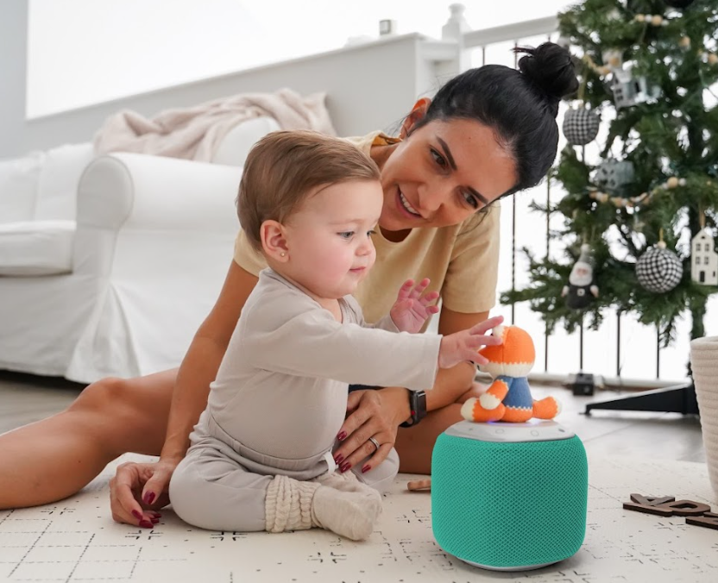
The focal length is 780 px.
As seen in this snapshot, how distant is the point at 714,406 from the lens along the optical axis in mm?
1176

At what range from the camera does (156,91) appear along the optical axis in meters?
3.76

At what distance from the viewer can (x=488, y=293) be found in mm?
1418

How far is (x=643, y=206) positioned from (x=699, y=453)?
0.81 m

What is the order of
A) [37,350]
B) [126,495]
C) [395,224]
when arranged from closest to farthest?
[126,495]
[395,224]
[37,350]

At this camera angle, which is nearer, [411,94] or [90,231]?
[90,231]

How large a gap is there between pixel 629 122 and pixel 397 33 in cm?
114

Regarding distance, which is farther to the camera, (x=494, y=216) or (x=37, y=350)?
(x=37, y=350)

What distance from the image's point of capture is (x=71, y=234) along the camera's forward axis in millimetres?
2424

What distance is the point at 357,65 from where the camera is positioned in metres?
3.00

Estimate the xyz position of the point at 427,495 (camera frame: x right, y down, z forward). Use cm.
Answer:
(11, 33, 124)

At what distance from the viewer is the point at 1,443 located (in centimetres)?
113

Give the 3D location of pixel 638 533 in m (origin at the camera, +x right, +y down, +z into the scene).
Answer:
(0.38, 0.33, 1.05)

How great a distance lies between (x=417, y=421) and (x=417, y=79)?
71.5 inches

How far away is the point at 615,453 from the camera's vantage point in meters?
1.67

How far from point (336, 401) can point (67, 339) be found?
1574mm

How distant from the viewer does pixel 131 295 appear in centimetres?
234

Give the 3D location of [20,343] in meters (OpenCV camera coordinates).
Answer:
(-1.11, 0.17, 2.57)

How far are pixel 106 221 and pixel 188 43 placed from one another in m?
2.30

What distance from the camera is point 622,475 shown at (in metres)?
1.40

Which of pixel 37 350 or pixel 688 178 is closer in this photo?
pixel 688 178

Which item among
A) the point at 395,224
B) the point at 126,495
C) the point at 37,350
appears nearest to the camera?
the point at 126,495

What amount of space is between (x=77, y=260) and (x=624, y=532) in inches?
72.9
